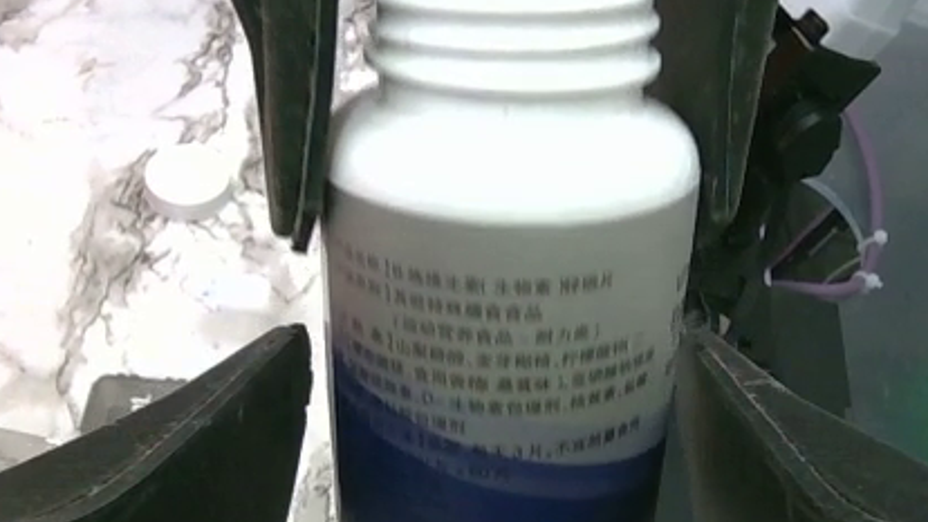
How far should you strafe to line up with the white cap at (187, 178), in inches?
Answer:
left 6.1 in
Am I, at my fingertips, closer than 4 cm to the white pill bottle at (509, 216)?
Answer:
no
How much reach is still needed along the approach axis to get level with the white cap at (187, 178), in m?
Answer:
0.209 m
